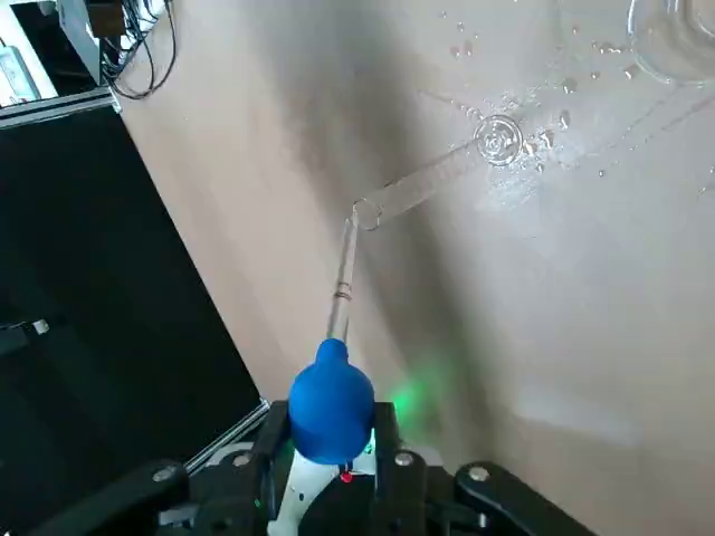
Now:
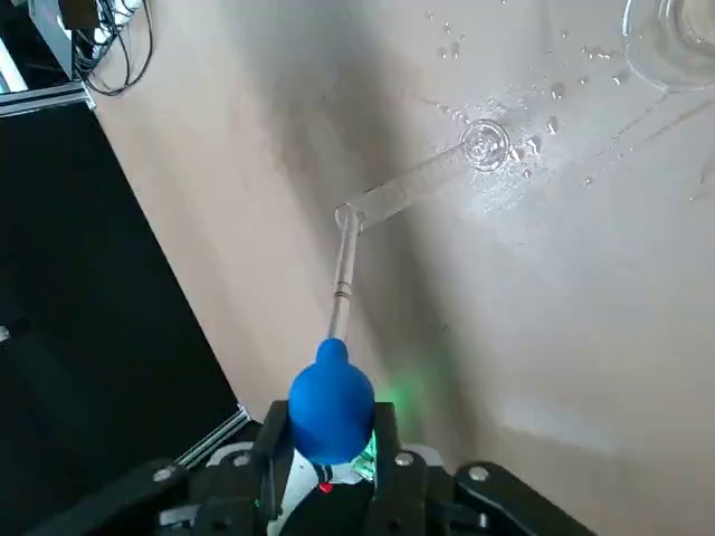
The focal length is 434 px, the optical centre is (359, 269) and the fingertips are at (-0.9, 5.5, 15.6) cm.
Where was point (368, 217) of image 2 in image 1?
[384, 212]
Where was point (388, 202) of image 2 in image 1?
[403, 198]
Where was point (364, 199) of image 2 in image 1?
[381, 194]
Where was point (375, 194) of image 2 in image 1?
[391, 190]
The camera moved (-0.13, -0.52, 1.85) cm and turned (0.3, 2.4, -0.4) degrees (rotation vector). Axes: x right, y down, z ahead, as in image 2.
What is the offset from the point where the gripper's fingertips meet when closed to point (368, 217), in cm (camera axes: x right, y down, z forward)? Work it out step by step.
In image 1: (384, 212)
Lens distortion: small
Corrected for the turn = (384, 212) rotated by (-0.3, -2.4, 0.4) degrees = (366, 215)
Disparity in x = 366 - 368 = -2 px, too small to triangulate
Depth by eye ≈ 35.9 cm
Right of the camera = (x - centre x) · depth / focal length = (368 - 359) · 35.9 / 434 = 0.7 cm
Down from the camera = (y - centre y) · depth / focal length = (217 - 269) · 35.9 / 434 = -4.3 cm
Offset = (right, down, depth) - fingertips = (0.7, -4.3, 35.9) - (-0.9, 5.5, 15.6) = (1.6, -9.8, 20.3) cm
If I closed now, would that point be between the fingertips? no
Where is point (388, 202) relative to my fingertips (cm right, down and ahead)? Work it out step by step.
In image 1: (403, 198)
Lens distortion: small
Corrected for the turn = (403, 198) rotated by (-0.3, -2.4, 0.4) degrees = (385, 201)
Disparity in x = 385 - 388 = -3 px, too small to triangulate
Depth by eye ≈ 37.1 cm
Right of the camera = (x - centre x) · depth / focal length = (388 - 359) · 37.1 / 434 = 2.5 cm
Down from the camera = (y - centre y) · depth / focal length = (202 - 269) · 37.1 / 434 = -5.7 cm
Offset = (right, down, depth) - fingertips = (2.5, -5.7, 37.1) - (-0.9, 5.5, 15.6) = (3.4, -11.2, 21.5) cm
If I closed now, would that point be between the fingertips? no
